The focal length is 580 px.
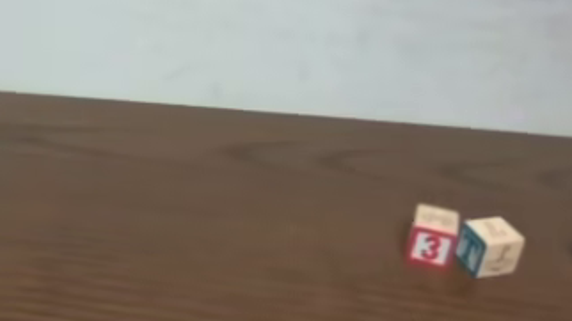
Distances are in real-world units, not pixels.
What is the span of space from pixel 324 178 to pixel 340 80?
0.456 feet

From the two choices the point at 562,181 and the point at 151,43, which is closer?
the point at 562,181

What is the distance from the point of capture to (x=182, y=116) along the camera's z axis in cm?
58.9

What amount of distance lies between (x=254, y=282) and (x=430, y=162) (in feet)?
0.819

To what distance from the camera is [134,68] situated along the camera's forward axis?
59.1 centimetres

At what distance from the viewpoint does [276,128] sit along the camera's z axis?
583 millimetres

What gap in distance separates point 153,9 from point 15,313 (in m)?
0.339

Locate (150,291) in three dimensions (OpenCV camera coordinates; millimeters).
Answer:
(-85, 83, 352)

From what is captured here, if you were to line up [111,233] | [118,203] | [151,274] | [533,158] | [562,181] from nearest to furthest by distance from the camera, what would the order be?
[151,274] → [111,233] → [118,203] → [562,181] → [533,158]

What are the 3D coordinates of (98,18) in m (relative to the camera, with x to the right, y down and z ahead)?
(-0.185, -0.139, 0.568)

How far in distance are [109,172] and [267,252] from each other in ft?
0.539

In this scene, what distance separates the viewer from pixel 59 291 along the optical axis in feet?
1.127

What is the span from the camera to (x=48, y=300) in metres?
0.335

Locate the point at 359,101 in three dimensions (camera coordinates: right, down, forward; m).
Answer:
(0.075, -0.060, 0.611)

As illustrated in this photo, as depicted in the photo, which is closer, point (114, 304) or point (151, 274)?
point (114, 304)

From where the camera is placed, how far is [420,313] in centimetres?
36.1

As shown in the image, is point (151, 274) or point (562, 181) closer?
point (151, 274)

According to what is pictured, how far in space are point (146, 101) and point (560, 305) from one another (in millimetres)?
428

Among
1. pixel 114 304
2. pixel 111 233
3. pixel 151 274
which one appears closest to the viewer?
pixel 114 304

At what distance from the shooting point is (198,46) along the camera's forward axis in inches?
22.92

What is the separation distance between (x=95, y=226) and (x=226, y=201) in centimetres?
10.4

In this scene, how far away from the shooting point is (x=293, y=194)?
1.555 feet

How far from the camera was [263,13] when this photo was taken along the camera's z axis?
568mm
